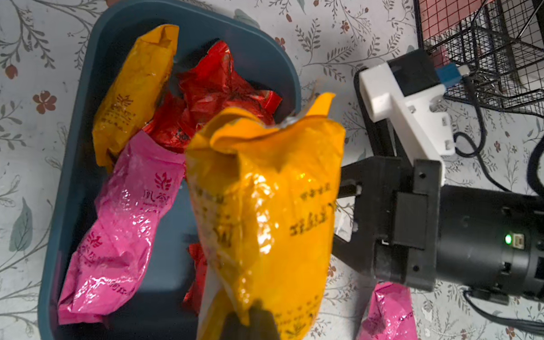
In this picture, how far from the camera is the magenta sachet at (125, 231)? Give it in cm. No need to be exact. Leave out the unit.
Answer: 20
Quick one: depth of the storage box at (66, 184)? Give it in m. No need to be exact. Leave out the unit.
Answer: 0.17
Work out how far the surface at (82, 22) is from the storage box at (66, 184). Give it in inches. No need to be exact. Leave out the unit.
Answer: 6
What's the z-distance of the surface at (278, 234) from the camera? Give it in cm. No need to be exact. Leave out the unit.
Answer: 8
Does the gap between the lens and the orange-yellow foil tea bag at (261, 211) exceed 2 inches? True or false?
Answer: true
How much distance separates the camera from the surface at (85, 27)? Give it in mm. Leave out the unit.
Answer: 244
